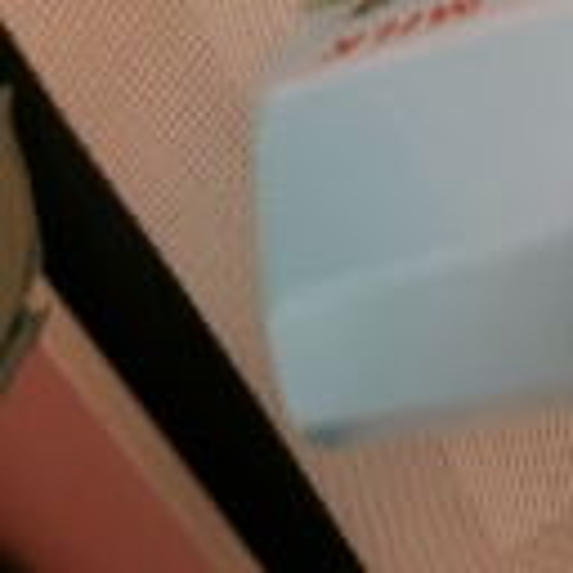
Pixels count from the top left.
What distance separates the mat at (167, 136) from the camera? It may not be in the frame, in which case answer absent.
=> 14.4 centimetres
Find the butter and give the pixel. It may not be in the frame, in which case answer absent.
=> absent
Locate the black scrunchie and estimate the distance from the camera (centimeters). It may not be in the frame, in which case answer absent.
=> absent
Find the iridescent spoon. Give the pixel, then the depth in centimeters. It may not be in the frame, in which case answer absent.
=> absent
